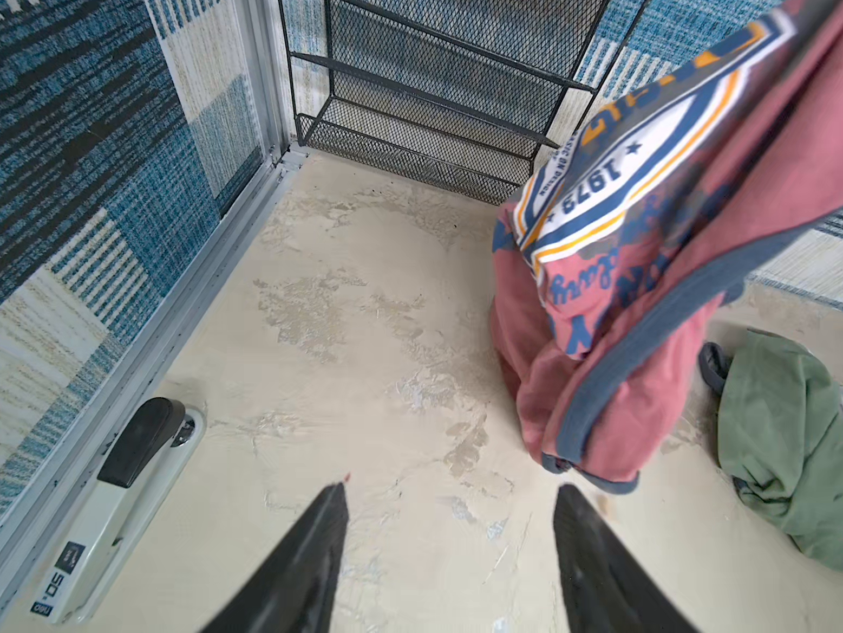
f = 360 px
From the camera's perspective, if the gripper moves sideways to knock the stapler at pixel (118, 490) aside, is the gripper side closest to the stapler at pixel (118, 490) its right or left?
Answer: left
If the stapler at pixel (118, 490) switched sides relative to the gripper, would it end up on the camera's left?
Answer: no
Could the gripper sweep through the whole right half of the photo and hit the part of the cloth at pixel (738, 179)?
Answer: yes
